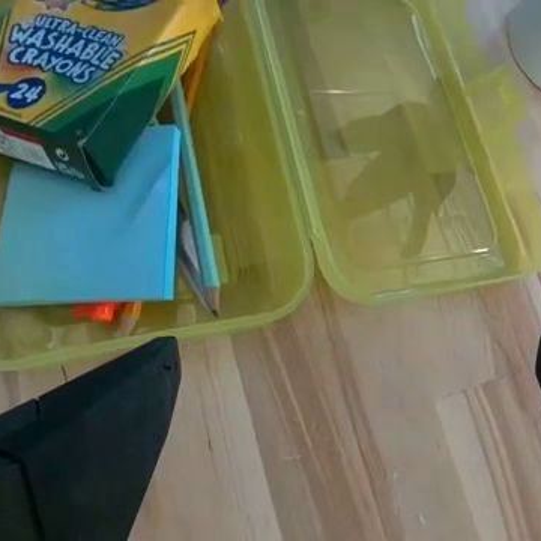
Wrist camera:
<question>which way to nudge the arm for the light-blue notepad, left or right</question>
<answer>Left</answer>
<question>How far in front of the end effector tip, along its axis, is the light-blue notepad?</question>
<answer>Around 0.093 m</answer>
